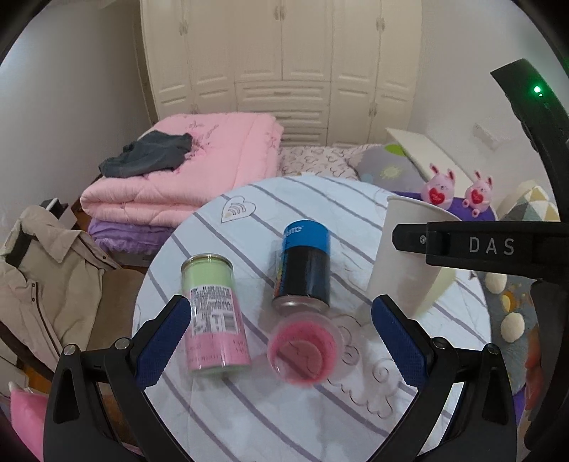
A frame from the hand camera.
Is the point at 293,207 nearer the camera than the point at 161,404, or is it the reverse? point at 161,404
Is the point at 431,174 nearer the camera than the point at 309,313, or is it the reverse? point at 309,313
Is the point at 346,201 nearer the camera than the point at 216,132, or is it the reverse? point at 346,201
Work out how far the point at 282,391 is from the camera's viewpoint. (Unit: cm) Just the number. 18.7
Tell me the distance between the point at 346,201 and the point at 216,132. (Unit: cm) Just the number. 92.3
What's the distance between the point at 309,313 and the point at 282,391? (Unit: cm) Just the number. 9.6
